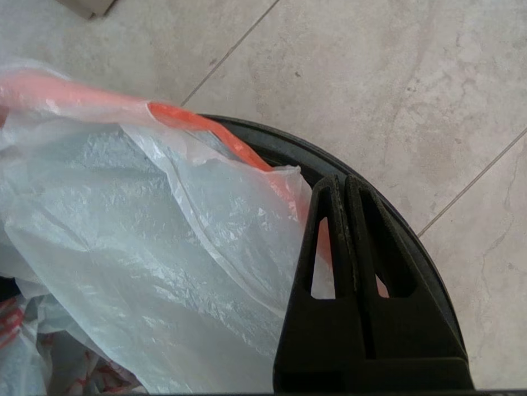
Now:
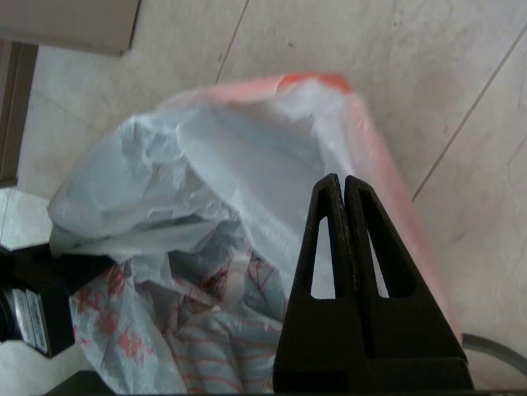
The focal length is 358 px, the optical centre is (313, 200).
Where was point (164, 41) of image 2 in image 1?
[151, 22]
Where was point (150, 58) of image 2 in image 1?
[127, 35]
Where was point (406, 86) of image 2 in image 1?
[406, 152]
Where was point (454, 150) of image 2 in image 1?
[437, 228]
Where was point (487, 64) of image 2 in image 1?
[485, 155]
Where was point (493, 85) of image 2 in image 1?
[487, 175]
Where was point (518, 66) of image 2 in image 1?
[511, 165]
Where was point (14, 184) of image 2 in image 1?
out of view
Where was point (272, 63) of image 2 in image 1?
[271, 85]
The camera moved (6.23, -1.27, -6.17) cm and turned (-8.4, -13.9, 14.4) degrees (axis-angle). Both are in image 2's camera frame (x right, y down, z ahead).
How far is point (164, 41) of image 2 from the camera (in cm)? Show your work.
Same point in image 1: (151, 22)
Lens distortion: small
Without the rotation = (151, 22) rotated by (8.4, 13.9, -14.4) degrees = (195, 8)
Parallax in y = 8 - 41 = -33 px
Pixels from centre = 8 - 200 = -192 px
Depth = (focal length * move down - pixels from centre * move ahead) / parallax = (358 * (-1.27) - (-192) * (-6.17)) / (-33) = (-454.66 - 1184.64) / (-33) = -1639.3 / (-33) = 49.7 cm
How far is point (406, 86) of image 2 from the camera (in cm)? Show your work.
Same point in image 1: (406, 152)
Lens distortion: small
Without the rotation = (406, 152) rotated by (8.4, 13.9, -14.4) degrees = (487, 53)
Parallax in x = 487 - 406 = 81 px
Pixels from centre = 487 - 313 = 174 px
Depth = (focal length * move right - pixels from centre * move ahead) / parallax = (358 * 6.23 - 174 * (-6.17)) / 81 = (2230.34 - (-1073.58)) / 81 = 3303.92 / 81 = 40.8 cm
